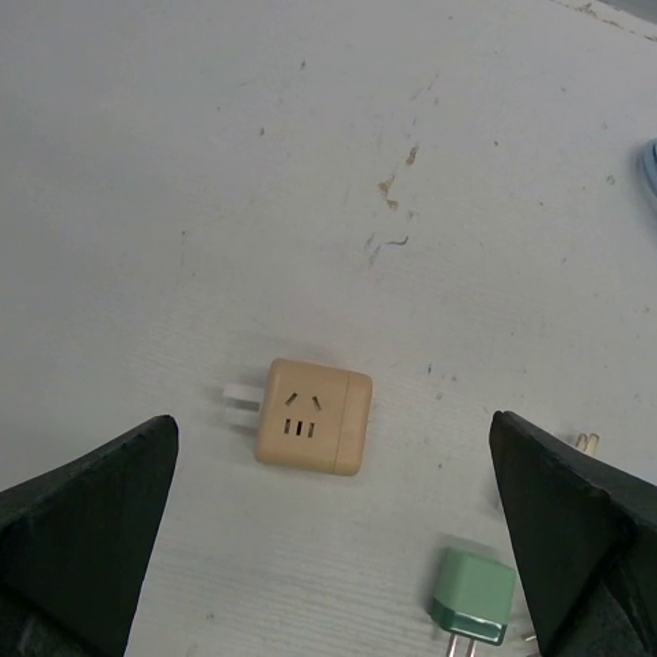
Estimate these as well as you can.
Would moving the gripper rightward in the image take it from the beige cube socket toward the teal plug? Yes
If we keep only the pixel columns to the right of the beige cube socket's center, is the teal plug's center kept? Yes
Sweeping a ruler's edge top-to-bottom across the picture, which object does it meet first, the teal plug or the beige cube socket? The beige cube socket
